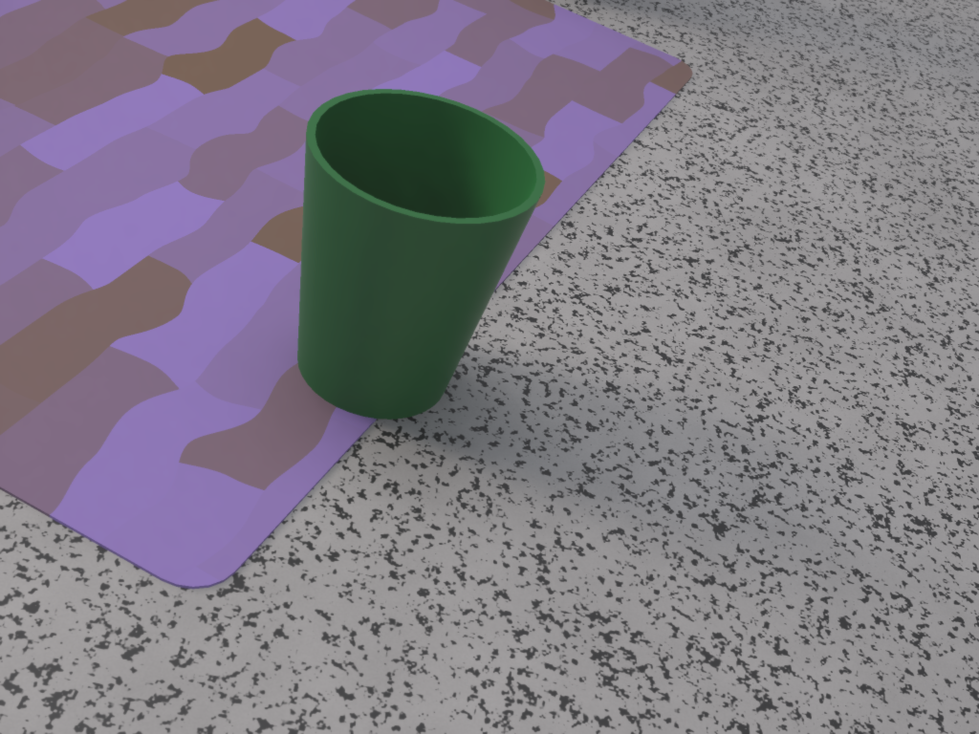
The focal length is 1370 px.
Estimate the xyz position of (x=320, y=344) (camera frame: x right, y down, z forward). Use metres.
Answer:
(-0.059, -0.008, 0.480)

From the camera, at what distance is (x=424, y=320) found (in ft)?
1.509

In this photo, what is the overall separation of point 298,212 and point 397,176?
9.4 centimetres

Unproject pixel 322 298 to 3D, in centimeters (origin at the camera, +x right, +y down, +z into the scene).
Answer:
(-5.7, -2.3, 46.6)

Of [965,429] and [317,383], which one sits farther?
[965,429]

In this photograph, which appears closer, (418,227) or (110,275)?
(418,227)

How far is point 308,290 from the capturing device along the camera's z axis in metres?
0.474

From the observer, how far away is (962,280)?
26.91 inches

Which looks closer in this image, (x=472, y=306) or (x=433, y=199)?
(x=472, y=306)

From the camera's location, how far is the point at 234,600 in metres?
0.417

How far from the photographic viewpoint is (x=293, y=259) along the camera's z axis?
1.825ft

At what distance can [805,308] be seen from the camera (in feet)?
2.057

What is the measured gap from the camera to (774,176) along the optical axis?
2.360 ft

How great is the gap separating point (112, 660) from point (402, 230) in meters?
0.155

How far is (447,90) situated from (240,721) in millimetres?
400

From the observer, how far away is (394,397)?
48.7cm

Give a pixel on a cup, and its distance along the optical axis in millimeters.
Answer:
(400, 264), 440 millimeters

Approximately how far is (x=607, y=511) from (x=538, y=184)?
0.120m
